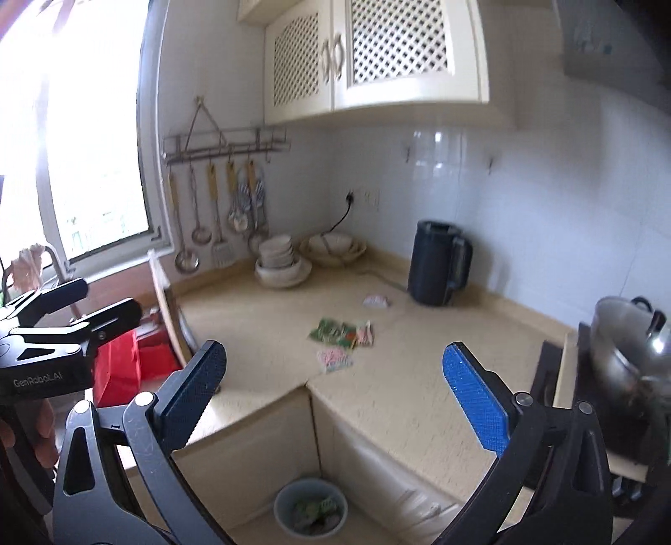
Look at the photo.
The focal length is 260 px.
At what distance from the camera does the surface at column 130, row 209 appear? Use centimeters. 67.4 centimeters
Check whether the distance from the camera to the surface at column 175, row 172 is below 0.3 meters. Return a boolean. False
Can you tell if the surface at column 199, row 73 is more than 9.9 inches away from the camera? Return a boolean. True
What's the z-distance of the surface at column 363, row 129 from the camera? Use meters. 0.855 meters
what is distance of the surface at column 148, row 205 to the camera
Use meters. 0.695 meters
